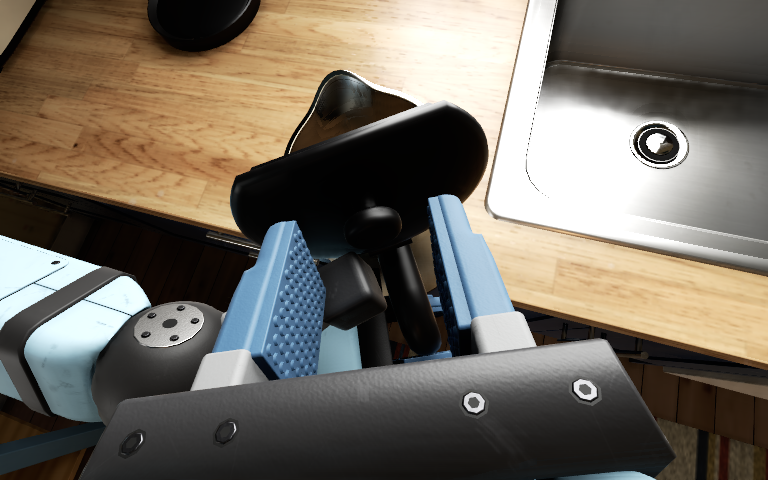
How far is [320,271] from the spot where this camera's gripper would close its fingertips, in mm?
30

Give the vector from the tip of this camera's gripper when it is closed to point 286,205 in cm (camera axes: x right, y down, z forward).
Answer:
(-3.4, -1.7, 1.0)

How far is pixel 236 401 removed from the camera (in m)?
0.066

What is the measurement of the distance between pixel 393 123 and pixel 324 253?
9.0 centimetres

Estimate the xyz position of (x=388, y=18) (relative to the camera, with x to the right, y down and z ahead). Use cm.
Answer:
(0.7, -32.9, 52.5)

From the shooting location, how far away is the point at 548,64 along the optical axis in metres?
0.661

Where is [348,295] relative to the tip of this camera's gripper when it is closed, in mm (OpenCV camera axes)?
(-9, 19, 9)

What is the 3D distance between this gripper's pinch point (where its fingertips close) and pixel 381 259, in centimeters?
10.4

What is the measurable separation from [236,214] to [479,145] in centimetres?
10.4

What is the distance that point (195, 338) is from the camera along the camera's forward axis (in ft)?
0.600

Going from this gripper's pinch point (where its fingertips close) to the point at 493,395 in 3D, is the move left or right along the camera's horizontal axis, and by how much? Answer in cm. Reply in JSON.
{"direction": "right", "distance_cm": 2.3}

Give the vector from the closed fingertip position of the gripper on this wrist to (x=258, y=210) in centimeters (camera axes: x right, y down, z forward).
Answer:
(-4.6, -1.5, 1.0)

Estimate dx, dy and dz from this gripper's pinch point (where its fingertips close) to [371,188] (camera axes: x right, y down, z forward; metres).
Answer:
(0.000, -0.024, 0.013)

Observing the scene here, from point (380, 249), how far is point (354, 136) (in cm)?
9.8

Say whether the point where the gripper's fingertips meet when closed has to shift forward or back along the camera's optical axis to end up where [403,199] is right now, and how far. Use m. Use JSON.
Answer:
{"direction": "forward", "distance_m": 0.027}

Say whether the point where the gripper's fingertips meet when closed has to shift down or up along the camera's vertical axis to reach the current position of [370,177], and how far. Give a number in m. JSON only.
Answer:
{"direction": "up", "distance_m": 0.028}

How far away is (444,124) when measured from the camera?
0.128 meters

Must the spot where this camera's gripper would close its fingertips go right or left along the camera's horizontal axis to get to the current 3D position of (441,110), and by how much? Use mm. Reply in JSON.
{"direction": "right", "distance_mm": 25}

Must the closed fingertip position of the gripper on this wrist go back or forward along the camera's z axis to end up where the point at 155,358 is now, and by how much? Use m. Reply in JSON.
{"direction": "forward", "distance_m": 0.040}

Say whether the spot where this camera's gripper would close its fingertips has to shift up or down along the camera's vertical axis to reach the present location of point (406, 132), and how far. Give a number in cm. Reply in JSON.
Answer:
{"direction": "up", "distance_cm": 4.2}
